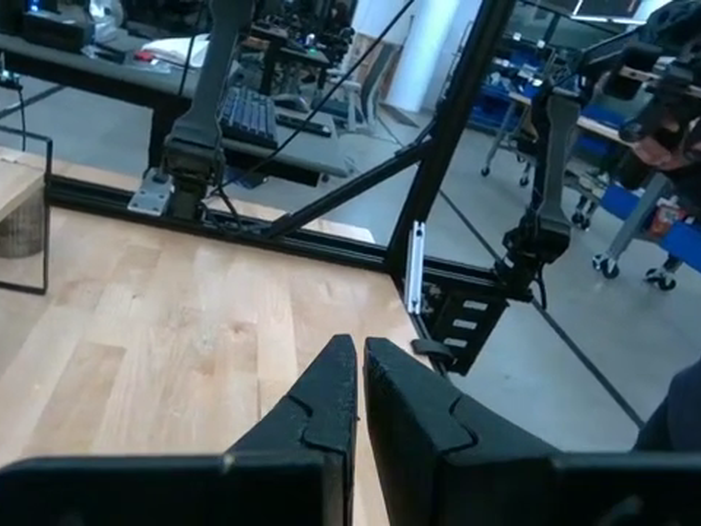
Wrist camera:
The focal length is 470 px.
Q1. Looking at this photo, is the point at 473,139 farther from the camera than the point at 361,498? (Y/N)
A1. Y

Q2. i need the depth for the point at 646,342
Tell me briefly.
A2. 3.18 m from the camera.

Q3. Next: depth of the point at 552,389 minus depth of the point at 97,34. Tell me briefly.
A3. Something like 1.39 m.

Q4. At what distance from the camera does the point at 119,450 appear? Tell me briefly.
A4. 0.37 m or so.

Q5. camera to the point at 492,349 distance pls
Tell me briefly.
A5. Close to 2.54 m.

